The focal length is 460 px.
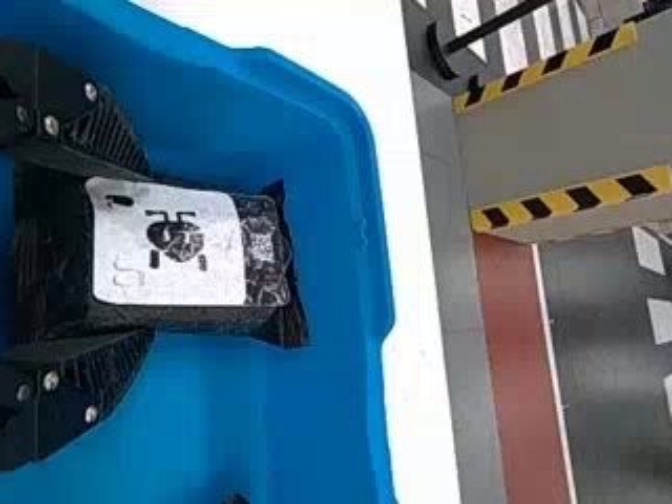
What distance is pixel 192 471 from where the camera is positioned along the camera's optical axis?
0.705ft

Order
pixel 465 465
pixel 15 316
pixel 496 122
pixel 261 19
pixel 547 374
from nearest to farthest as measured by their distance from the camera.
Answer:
pixel 15 316
pixel 261 19
pixel 465 465
pixel 496 122
pixel 547 374

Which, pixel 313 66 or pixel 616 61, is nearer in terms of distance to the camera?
pixel 313 66

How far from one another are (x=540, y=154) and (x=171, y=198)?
222.5 cm

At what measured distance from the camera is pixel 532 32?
13.552 feet

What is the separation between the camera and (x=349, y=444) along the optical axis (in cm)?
21.2

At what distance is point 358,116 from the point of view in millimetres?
234

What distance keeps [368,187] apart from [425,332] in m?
0.193

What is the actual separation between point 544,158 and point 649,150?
382 millimetres

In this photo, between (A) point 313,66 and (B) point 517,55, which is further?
(B) point 517,55

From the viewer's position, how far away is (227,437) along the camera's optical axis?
0.759 ft

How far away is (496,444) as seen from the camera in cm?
212.4

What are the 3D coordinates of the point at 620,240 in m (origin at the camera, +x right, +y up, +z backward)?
(3.131, 0.129, -5.284)

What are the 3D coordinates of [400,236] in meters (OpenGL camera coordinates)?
(0.052, 0.013, -0.387)

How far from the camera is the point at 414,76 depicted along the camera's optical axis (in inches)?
86.14

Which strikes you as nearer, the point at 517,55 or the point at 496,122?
the point at 496,122

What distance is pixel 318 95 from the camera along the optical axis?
0.718 ft

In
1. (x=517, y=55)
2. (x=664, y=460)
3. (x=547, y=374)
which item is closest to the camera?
(x=547, y=374)

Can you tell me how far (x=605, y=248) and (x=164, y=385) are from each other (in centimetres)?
518.7

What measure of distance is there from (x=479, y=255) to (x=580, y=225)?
1.731 ft

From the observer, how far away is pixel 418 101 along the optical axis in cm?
217.1

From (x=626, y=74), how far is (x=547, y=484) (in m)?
2.063

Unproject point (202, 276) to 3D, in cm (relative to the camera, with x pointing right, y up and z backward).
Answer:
(-5.8, -1.0, -19.3)
